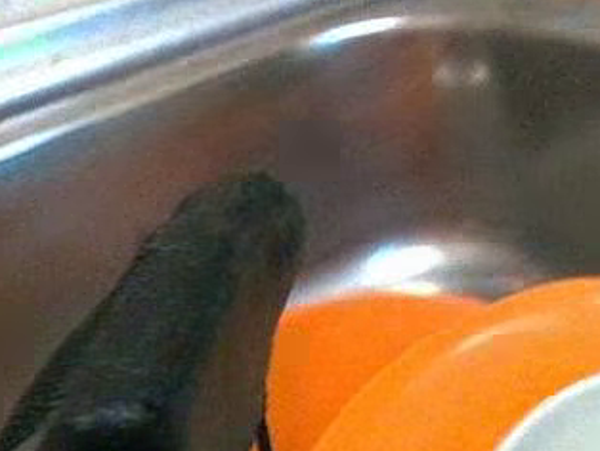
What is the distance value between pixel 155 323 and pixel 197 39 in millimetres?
351

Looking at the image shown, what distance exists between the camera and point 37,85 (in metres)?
0.380

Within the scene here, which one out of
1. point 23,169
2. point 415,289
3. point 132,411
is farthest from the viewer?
point 415,289

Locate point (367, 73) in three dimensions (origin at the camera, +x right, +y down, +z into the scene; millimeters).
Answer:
(35, -78, 390)

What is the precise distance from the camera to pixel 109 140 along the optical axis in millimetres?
359

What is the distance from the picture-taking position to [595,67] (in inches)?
13.05

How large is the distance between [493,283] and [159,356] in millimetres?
360

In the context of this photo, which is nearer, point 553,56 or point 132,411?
point 132,411

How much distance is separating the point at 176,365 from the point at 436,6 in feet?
1.167

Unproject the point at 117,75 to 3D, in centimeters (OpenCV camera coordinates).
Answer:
(-8.9, -7.5, 39.1)

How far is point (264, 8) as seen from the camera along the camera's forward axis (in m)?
0.416

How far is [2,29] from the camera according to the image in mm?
399

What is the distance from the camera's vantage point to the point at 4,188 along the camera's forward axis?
0.344 metres

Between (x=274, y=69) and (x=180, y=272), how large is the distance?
1.028ft

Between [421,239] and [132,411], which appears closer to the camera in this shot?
[132,411]

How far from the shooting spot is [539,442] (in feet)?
0.777

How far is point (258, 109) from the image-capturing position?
1.258ft

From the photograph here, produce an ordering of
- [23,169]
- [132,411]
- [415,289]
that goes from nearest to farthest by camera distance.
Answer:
[132,411] → [23,169] → [415,289]

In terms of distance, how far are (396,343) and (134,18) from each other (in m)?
0.216

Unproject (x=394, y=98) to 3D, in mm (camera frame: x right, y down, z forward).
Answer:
(49, -66, 395)

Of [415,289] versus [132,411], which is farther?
[415,289]

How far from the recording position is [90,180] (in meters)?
0.359

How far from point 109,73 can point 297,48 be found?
0.303 feet
